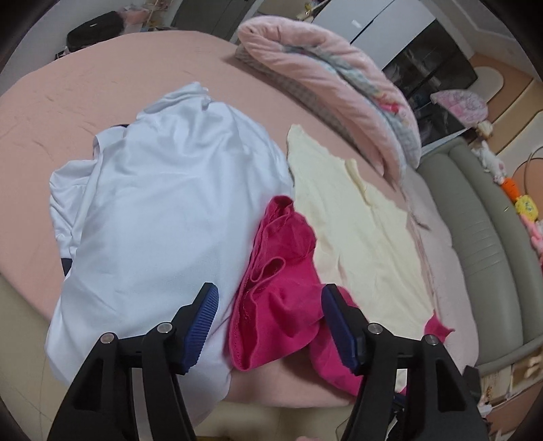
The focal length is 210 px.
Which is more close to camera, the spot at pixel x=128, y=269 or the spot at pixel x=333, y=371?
the spot at pixel x=128, y=269
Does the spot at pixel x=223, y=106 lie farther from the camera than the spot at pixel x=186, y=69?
no
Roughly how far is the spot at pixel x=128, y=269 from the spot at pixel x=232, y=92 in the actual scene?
0.558 meters
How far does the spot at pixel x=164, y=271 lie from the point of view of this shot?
0.105 meters
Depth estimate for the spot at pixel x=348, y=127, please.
0.725 meters
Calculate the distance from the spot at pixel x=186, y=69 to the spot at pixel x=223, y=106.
0.436 meters
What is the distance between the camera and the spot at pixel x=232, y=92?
0.484 meters
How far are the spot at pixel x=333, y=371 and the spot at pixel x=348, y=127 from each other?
0.823 meters
